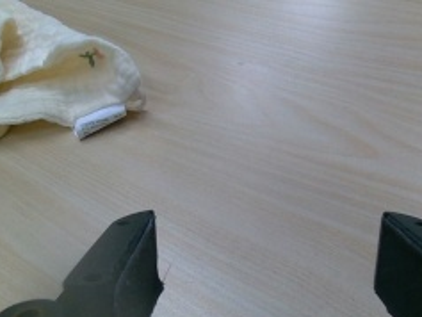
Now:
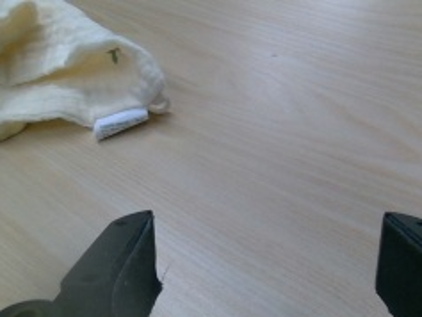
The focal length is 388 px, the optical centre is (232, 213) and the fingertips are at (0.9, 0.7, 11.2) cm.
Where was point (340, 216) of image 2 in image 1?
[319, 216]
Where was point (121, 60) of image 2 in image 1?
[98, 62]
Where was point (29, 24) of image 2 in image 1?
[9, 35]
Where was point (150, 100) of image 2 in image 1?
[127, 97]
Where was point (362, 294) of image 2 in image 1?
[346, 293]
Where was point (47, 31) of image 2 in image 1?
[25, 38]
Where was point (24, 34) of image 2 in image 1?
[4, 44]
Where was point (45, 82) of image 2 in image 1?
[25, 85]
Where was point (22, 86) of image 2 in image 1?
[2, 90]
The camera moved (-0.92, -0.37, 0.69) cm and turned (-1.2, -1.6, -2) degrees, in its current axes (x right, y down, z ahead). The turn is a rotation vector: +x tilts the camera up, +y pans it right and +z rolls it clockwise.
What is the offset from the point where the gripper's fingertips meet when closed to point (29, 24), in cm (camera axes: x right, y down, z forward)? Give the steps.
Match in image 1: (9, 35)
Lens distortion: small
Corrected for the turn = (9, 35) rotated by (1.2, 1.6, 2) degrees = (27, 20)
Parallax in y = 20 - 24 = -4 px, too small to triangulate
Estimated depth ≈ 23.0 cm
Right of the camera ≈ -12.2 cm
Down from the camera ≈ -11.3 cm
From the fingertips = (right, down, depth) - fingertips = (-12.2, -11.3, 23.0) - (0.9, 0.7, 11.2) = (-13.1, -12.0, 11.8) cm
Between the fingers? no
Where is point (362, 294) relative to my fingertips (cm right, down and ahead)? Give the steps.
Match in image 1: (346, 293)
Lens distortion: small
Corrected for the turn = (346, 293) rotated by (1.2, 1.6, 2) degrees = (355, 289)
Parallax in x = 355 - 362 = -7 px, too small to triangulate
Estimated depth ≈ 14.0 cm
Right of the camera = (x - centre x) × depth / focal length = (362 - 232) × 14.0 / 388 = 4.7 cm
Down from the camera = (y - centre y) × depth / focal length = (294 - 213) × 14.0 / 388 = 2.9 cm
From the fingertips = (right, down, depth) - fingertips = (4.7, 2.9, 14.0) - (0.9, 0.7, 11.2) = (3.8, 2.2, 2.8) cm
Between the fingers? no
